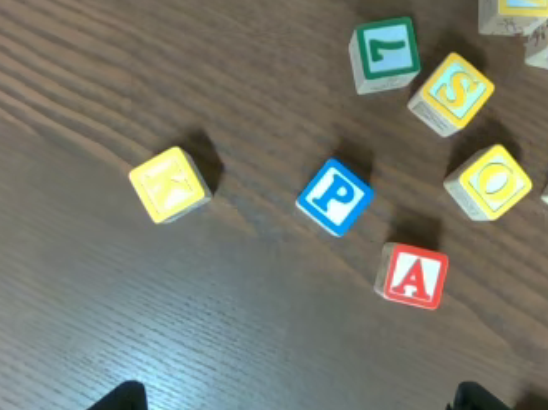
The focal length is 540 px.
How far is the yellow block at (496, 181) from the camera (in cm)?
27.9
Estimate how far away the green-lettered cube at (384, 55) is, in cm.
27.8
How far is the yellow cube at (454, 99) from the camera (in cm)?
27.9
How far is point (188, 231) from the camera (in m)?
0.307
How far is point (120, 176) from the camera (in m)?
0.306
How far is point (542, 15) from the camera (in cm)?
27.9
